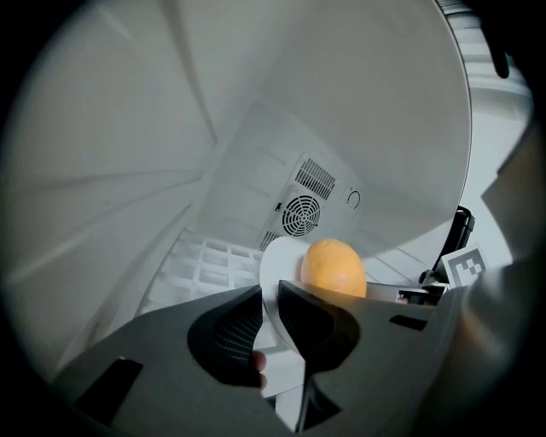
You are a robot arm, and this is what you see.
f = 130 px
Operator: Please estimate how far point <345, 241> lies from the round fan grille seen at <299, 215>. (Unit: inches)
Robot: Approximately 6.9 inches
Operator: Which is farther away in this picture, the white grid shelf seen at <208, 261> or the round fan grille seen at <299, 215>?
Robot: The round fan grille
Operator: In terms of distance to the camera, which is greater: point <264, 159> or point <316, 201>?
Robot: Point <316, 201>
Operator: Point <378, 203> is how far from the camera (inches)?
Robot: Approximately 10.3 inches
